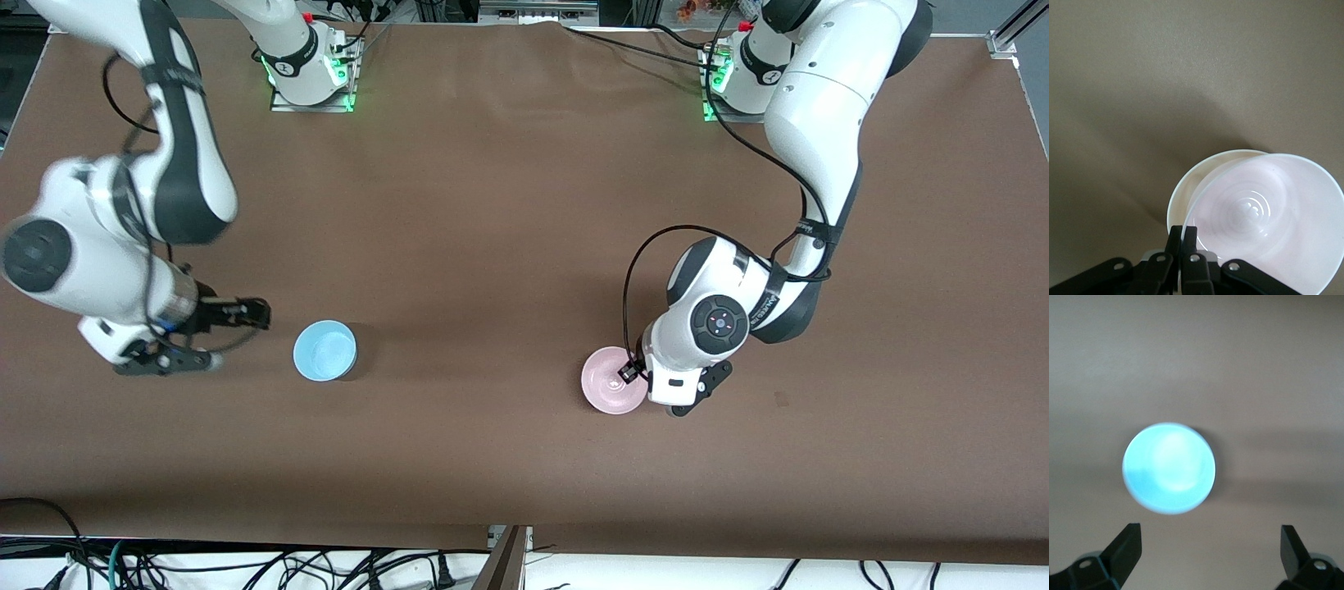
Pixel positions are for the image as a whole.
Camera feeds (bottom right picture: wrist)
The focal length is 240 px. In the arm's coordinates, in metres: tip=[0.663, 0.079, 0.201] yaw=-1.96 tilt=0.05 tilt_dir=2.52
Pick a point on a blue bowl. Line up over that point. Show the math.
Blue bowl: at (1169, 468)
Going straight down, the gripper lands at: (1221, 463)
Offset right in the image ≈ -0.075 m
Offset up in the image ≈ -0.004 m
Image right, in the arm's axes = (cos(yaw), sin(yaw)) = (cos(-1.96), sin(-1.96)) = (-0.379, -0.925)
Image up, in the arm's axes = (-sin(yaw), cos(yaw)) = (0.925, -0.379)
Move = offset right * image right + offset up * image up = -0.075 * (-0.379, -0.925) + (-0.004) * (0.925, -0.379) = (0.025, 0.071) m
Goal = tip + move = (0.663, 0.079) + (0.025, 0.071) = (0.688, 0.150) m
Distance to move = sqrt(0.025^2 + 0.071^2) = 0.075 m
Lined up already (within 0.02 m)? 0.075 >= 0.02, so no
